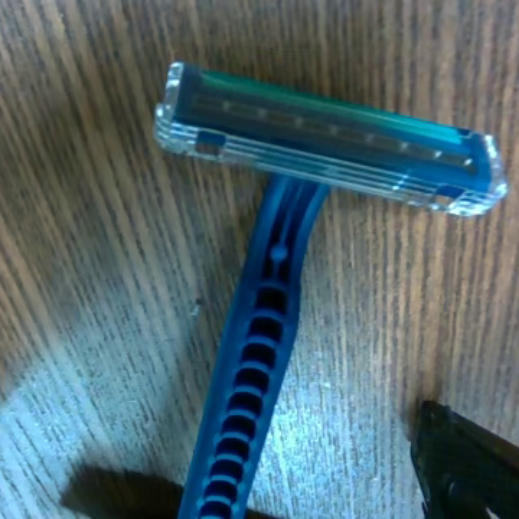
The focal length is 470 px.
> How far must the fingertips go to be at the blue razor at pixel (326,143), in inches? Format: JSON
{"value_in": 2.5}
